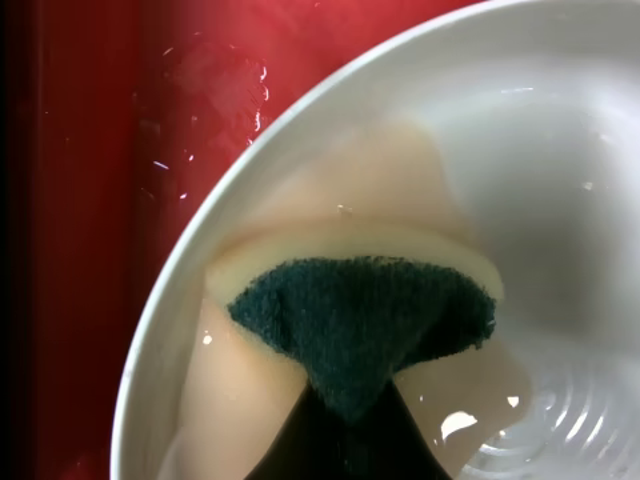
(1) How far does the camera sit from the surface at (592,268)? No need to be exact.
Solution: 11 centimetres
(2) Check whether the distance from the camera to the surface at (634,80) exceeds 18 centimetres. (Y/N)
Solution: N
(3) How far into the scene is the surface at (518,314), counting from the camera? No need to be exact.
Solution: 11 centimetres
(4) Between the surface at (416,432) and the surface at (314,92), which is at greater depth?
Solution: The surface at (314,92)
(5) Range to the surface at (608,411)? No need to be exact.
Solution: 12 centimetres
